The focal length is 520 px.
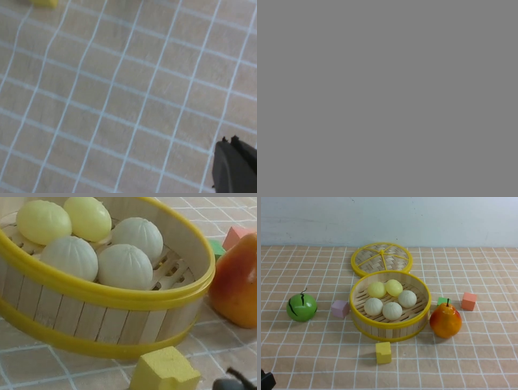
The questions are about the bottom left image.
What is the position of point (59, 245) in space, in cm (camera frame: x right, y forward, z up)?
(-5.8, 44.1, 4.1)

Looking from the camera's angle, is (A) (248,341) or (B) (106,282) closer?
(B) (106,282)

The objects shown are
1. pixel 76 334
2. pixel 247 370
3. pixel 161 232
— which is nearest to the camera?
pixel 76 334

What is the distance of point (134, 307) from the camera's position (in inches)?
16.23

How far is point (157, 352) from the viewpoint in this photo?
0.407m

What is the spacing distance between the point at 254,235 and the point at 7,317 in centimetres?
26.4

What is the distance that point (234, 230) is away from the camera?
653mm

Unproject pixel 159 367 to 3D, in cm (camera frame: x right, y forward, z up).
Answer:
(2.3, 39.1, -5.5)

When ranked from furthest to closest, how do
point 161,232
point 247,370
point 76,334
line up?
point 161,232
point 247,370
point 76,334

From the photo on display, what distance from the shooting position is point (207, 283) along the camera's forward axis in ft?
1.530

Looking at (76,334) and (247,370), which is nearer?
(76,334)

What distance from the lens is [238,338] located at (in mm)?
526

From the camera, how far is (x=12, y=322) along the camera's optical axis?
0.430 meters

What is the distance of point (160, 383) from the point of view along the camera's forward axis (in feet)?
1.262

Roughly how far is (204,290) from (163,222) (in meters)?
0.139

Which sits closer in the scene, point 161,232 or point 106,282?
point 106,282

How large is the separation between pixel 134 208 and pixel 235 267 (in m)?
0.129

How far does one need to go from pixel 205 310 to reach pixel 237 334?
4.2 cm

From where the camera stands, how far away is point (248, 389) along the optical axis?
0.111 m

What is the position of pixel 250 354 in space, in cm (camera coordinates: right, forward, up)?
(11.4, 50.8, -5.8)

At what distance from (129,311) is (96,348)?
4.3cm

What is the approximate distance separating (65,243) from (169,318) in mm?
108

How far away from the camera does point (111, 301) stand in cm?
40.5
